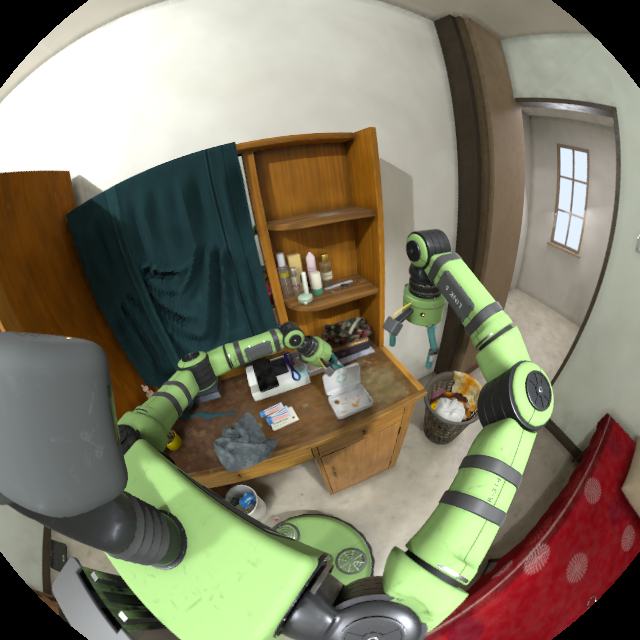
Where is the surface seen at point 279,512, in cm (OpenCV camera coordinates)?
(-23.3, 110.7, 104.2)

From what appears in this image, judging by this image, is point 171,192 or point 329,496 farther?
point 329,496

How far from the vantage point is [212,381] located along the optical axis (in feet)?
1.78

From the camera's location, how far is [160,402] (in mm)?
376

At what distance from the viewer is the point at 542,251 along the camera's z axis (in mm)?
2053

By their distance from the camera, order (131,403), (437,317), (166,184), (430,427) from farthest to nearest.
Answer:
(430,427) > (131,403) > (166,184) > (437,317)

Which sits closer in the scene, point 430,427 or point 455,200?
point 455,200

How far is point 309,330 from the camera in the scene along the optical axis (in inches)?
41.57

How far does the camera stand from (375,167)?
617mm

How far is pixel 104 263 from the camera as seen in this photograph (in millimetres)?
526

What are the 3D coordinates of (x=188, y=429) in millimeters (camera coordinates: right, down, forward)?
(-506, 422, 753)

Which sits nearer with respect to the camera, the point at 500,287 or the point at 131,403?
the point at 131,403

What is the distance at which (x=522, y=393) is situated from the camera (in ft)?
0.61

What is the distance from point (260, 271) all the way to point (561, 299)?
3.54 metres

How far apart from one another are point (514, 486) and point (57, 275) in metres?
1.02

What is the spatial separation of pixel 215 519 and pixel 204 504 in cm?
2.1

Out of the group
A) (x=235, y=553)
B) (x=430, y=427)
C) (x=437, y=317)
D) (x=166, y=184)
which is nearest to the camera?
(x=235, y=553)

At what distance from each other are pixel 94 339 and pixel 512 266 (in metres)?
2.22

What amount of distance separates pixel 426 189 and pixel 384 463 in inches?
56.43

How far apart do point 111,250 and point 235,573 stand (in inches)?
33.36

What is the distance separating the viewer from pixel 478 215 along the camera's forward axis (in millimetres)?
987

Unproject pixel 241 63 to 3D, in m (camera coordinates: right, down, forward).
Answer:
(-0.279, -0.913, 0.454)

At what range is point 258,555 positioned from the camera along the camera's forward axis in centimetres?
12.5
